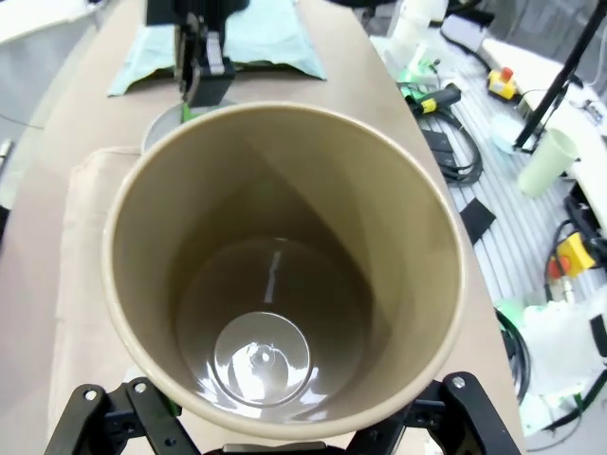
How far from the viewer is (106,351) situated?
28.0 centimetres

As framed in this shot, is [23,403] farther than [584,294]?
No

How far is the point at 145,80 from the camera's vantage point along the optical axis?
1.629 feet

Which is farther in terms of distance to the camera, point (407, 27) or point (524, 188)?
point (407, 27)

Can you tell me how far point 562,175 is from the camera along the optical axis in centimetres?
71.5

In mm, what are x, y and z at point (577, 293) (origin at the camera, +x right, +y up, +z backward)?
(585, -122, -540)

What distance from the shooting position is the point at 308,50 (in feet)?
1.776

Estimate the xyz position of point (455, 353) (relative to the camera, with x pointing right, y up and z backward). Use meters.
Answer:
(0.168, -0.125, -0.322)

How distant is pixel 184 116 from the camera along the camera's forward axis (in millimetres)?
296

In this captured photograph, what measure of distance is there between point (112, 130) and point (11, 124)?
2.057 metres

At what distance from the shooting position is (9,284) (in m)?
0.299

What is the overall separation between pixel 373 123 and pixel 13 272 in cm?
52.7

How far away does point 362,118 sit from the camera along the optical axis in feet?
1.608

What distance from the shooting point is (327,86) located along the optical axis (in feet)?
1.720

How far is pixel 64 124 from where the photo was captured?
1.425 ft

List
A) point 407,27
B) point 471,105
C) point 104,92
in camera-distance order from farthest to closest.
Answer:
1. point 471,105
2. point 407,27
3. point 104,92

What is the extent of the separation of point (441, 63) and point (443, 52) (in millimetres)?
31

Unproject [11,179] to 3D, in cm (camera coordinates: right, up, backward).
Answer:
(-155.3, 30.1, -140.3)

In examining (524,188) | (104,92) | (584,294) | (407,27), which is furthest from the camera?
(407,27)

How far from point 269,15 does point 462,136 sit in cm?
51.2

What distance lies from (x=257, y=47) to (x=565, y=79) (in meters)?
0.580

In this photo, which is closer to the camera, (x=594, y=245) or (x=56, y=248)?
(x=56, y=248)

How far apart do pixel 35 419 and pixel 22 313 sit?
0.119m
